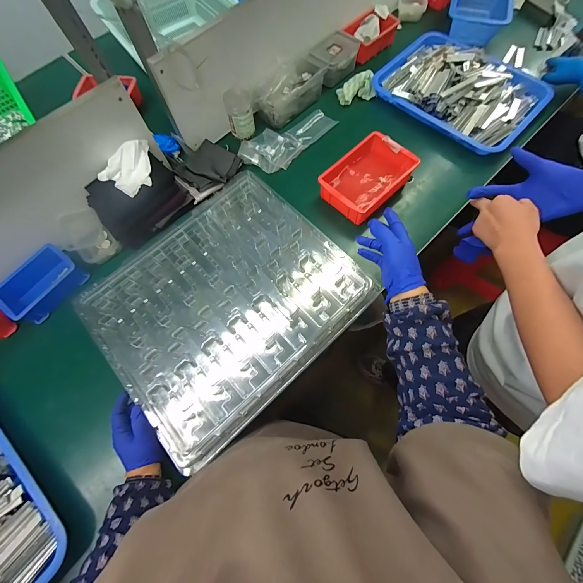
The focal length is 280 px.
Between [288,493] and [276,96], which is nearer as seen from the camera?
[288,493]

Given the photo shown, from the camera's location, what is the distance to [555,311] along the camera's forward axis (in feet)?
1.053

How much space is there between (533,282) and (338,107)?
656 millimetres

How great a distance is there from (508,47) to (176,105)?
97.1 centimetres

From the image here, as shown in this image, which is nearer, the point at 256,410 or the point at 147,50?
the point at 256,410

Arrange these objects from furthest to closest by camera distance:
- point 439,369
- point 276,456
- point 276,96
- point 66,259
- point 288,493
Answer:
point 276,96, point 66,259, point 439,369, point 276,456, point 288,493

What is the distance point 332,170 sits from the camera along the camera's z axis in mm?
610

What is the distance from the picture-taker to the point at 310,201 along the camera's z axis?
65.2 centimetres

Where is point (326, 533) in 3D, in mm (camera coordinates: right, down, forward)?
(26, 181, 206)

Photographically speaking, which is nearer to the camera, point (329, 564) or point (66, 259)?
point (329, 564)

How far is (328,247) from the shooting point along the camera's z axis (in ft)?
1.787

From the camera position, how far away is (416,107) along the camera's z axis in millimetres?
713

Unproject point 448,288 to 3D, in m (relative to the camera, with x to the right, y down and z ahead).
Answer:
(0.632, -0.012, 1.111)

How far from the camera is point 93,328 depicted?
0.508 metres

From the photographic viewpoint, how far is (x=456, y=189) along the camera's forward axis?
0.659 meters

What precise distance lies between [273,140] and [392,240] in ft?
1.602

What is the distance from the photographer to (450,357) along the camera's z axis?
13.97 inches

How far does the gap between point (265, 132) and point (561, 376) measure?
2.427 ft

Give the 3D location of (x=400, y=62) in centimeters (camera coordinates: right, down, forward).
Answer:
(30.1, -63.5, 76.2)

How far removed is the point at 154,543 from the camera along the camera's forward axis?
0.253 meters

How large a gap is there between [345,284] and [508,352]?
0.275 metres

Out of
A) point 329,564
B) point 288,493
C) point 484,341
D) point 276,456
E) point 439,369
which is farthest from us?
point 484,341

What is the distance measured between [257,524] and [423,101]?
90.9 cm
